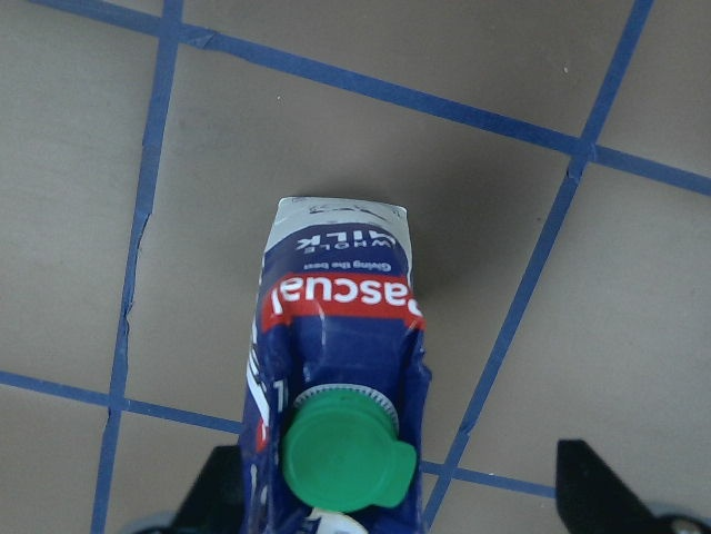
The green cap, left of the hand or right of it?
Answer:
left
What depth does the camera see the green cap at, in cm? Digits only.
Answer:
13.3
